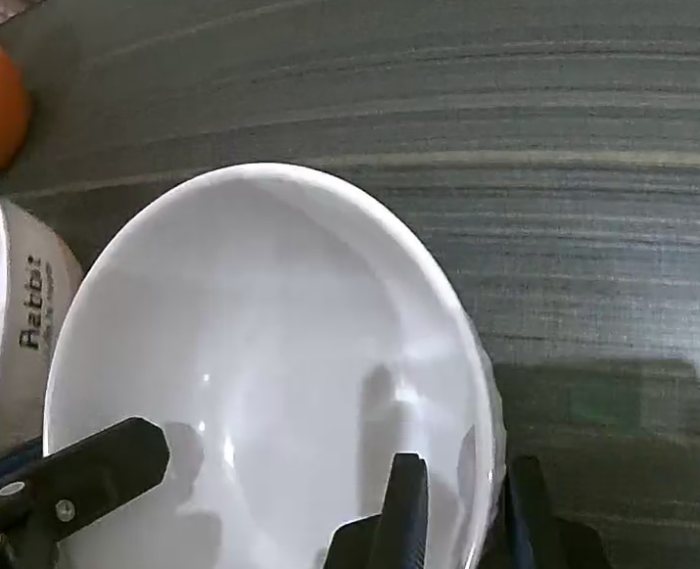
Is the spot at pixel column 81, row 224 or is the spot at pixel column 480, row 124 the farther one from the camera? Answer in a sentence.
The spot at pixel column 81, row 224 is deeper.
checking depth order, the spot at pixel column 140, row 158 or the spot at pixel column 641, row 563 nearer the camera? Answer in a sentence.
The spot at pixel column 641, row 563 sits closer.
distance from camera to the spot at pixel column 489, row 92? Answer in a sentence.
The depth is 174 mm.
Tell me how far into the scene the spot at pixel column 141, row 531 sits, measured from the camera. Tell me briefly.
Maybe 141 mm.
Can you measure the spot at pixel column 141, row 531 to the spot at pixel column 480, row 124? Tell me briefly.
approx 148 mm
Say the depth of the spot at pixel column 532, row 324. Answer in a sentence.
It's roughly 152 mm from the lens.
